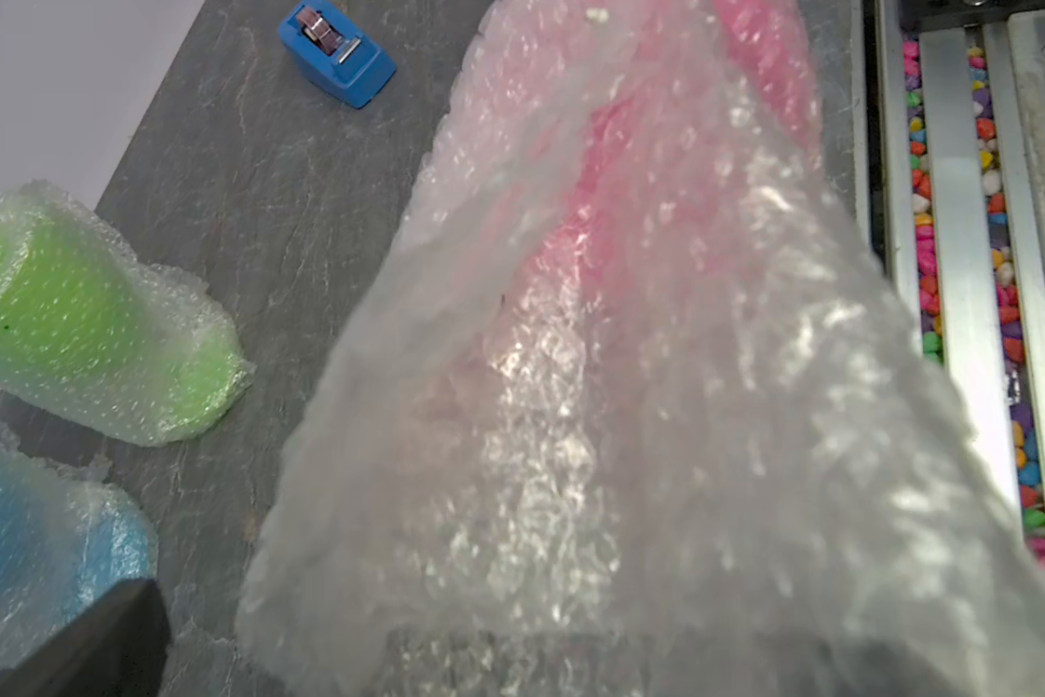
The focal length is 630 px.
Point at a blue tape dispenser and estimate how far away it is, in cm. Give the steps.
Position in the image: (348, 64)
Endpoints: (310, 79), (357, 28)
Apparent size = √((357 − 310)² + (79 − 28)²) = 69 px
True size ≈ 5.9 cm
Depth = focal length × true size ÷ apparent size = 630 × 5.9 ÷ 69 = 53.9 cm
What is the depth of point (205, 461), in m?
0.451
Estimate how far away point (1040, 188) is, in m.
0.305
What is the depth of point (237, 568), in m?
0.399
